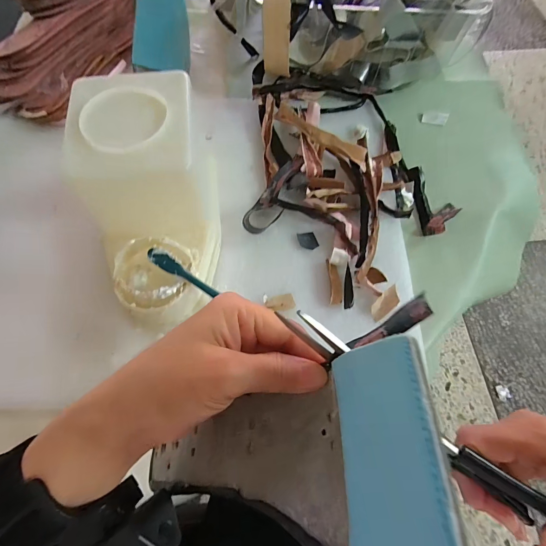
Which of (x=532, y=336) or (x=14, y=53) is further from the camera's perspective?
(x=532, y=336)

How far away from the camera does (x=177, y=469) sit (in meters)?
0.207

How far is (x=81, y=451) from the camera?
0.157 metres

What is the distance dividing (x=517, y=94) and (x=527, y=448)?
6.010ft

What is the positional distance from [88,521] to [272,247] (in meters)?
0.247

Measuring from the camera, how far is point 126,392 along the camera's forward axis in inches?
6.04

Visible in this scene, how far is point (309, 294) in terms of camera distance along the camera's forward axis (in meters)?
0.314

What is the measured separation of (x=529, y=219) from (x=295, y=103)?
12.80 inches

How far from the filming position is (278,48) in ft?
1.180

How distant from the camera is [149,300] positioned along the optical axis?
0.267m

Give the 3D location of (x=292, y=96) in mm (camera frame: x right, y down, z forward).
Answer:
(26, -233, 430)

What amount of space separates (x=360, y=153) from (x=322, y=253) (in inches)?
5.01

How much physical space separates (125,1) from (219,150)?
30.5cm

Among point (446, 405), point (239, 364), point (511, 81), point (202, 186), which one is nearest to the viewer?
point (239, 364)

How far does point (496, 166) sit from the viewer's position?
0.398m

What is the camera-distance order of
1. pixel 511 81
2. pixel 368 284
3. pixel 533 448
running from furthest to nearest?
pixel 511 81, pixel 368 284, pixel 533 448

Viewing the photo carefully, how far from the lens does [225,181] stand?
36.6 centimetres

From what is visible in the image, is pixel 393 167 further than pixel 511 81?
No

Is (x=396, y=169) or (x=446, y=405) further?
(x=446, y=405)

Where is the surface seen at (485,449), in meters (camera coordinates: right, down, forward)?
(0.128, 0.107, 0.197)

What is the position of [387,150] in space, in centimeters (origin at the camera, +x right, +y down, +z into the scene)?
(13.6, -14.6, 38.6)

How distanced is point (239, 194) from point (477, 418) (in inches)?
38.08

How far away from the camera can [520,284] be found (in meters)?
1.096
